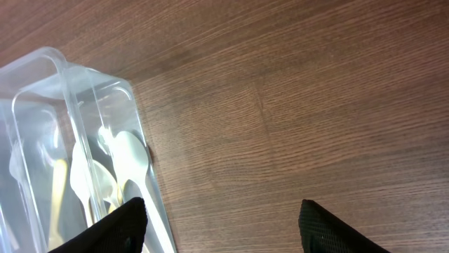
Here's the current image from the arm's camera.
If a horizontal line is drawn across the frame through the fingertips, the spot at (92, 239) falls below it.
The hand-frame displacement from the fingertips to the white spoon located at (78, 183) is 18.5 centimeters left, 11.6 centimeters down and 16.0 centimeters forward.
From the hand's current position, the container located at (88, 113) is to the left.
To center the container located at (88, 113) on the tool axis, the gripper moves 18.1 centimeters left and 4.0 centimeters down.
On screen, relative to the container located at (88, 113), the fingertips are lower.
